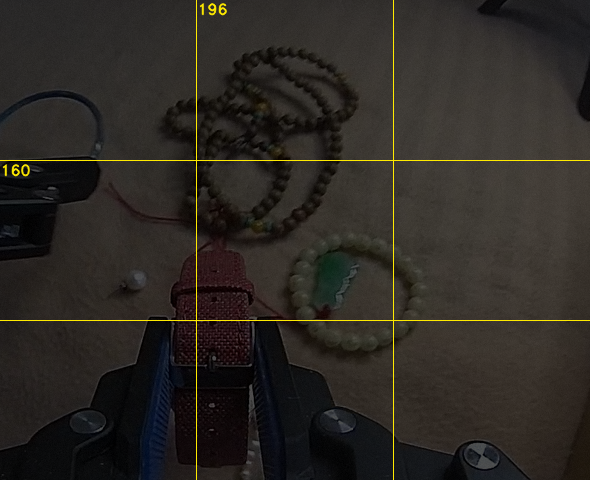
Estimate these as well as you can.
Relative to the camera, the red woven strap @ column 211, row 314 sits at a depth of one hundred twelve millimetres.
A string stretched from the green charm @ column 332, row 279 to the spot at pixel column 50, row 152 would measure one hundred seventy-two millimetres.
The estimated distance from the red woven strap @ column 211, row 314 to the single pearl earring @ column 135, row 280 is one hundred four millimetres.
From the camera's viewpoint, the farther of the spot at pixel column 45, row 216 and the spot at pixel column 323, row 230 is the spot at pixel column 323, row 230.
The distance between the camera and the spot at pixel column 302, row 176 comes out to two hundred forty-one millimetres.
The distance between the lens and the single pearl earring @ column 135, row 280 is two hundred three millimetres.
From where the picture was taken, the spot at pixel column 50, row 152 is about two hundred forty-one millimetres away.
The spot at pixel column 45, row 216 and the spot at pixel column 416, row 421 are one hundred sixty millimetres apart.
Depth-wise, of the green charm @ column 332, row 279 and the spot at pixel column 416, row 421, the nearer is the spot at pixel column 416, row 421.
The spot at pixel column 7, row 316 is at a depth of one hundred ninety-two millimetres.
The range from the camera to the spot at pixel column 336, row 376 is one hundred ninety-one millimetres.
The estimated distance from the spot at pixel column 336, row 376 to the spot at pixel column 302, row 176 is one hundred two millimetres.
